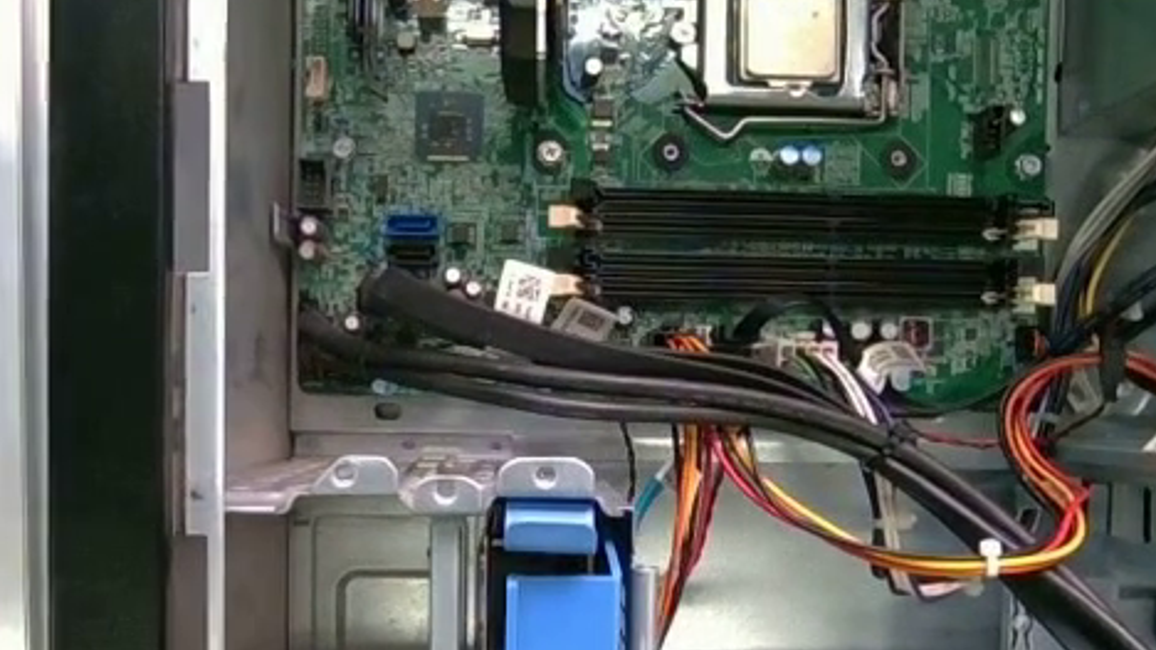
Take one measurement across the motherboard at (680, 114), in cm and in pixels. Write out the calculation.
True span ≈ 24.5 cm
Edges: (297, 114), (1046, 114)
Span in pixels = 1046 - 297 = 749 px
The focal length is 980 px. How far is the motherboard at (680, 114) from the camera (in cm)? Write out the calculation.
Distance from the camera = focal length · true span / span in pixels = 980 · 24.5 / 749 = 32.1 cm
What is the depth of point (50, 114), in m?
0.156
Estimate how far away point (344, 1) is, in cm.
31.1
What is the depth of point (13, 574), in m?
0.331
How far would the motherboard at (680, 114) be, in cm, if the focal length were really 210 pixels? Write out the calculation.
Distance from the camera = focal length · true span / span in pixels = 210 · 24.5 / 749 = 6.9 cm
